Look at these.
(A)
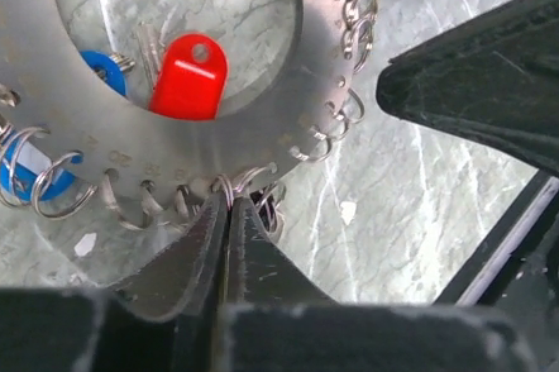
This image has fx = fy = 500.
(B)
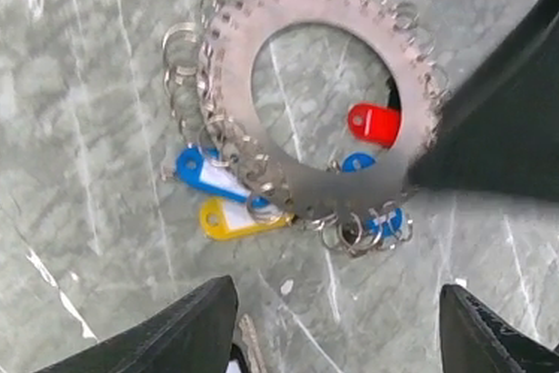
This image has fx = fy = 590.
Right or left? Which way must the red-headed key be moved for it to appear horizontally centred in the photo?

left

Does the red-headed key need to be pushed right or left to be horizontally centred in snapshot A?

right

